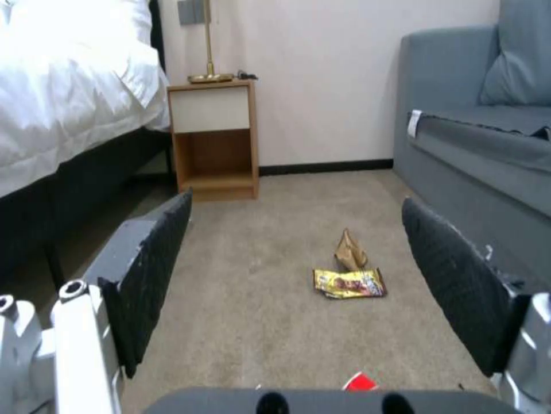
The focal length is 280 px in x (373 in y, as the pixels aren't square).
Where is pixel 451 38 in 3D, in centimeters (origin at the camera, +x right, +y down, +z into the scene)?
(90.2, -64.4, 143.5)

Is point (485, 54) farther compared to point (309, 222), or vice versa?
point (485, 54)

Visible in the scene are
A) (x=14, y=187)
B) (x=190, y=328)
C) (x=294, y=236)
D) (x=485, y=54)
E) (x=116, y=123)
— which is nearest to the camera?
(x=14, y=187)

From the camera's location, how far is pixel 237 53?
1.614 meters

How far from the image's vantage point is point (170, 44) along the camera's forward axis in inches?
62.75

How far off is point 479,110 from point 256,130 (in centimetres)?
107.4

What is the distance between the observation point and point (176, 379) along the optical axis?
0.629m

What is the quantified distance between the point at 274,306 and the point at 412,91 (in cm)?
122.0

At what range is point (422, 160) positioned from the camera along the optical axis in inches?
52.04

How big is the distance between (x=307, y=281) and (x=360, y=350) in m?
0.255

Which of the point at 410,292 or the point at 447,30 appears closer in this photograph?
the point at 410,292

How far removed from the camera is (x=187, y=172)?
155.8 centimetres

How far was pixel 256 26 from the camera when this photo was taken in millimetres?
1577

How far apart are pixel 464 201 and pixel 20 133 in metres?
1.286

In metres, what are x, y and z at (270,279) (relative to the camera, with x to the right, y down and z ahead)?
(-0.018, 0.177, 0.912)

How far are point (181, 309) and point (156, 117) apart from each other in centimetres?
74.2

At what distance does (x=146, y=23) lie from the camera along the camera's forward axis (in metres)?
1.432

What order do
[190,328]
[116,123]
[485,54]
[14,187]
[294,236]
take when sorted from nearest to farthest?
1. [14,187]
2. [190,328]
3. [116,123]
4. [294,236]
5. [485,54]

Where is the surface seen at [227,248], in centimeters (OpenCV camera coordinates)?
(-18.5, 12.2, 107.8)

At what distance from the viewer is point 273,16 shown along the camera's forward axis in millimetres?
1563

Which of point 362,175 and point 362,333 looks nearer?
point 362,333

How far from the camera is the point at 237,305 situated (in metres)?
0.816

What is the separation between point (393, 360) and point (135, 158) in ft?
3.677
